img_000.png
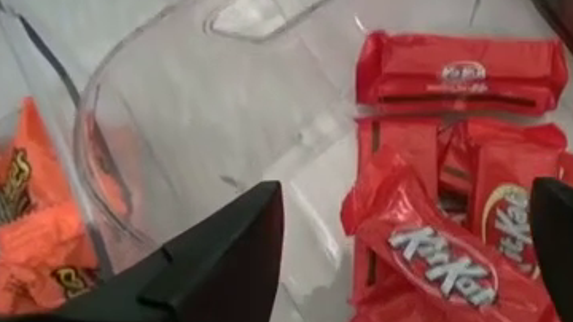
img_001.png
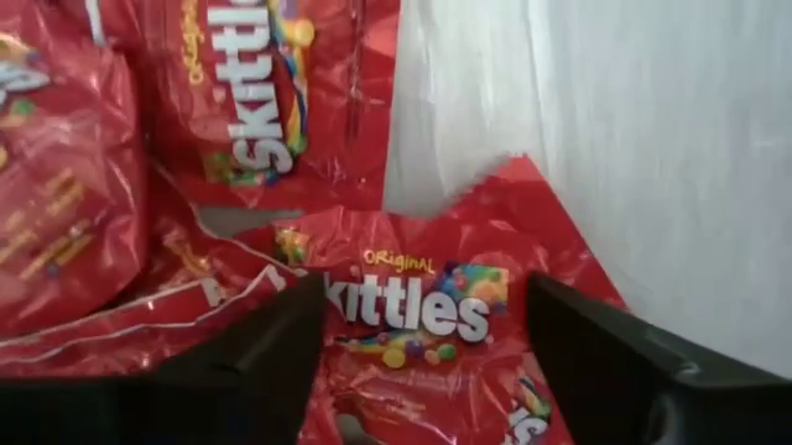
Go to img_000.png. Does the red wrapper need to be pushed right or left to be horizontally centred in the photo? left
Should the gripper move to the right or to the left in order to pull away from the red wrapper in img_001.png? right
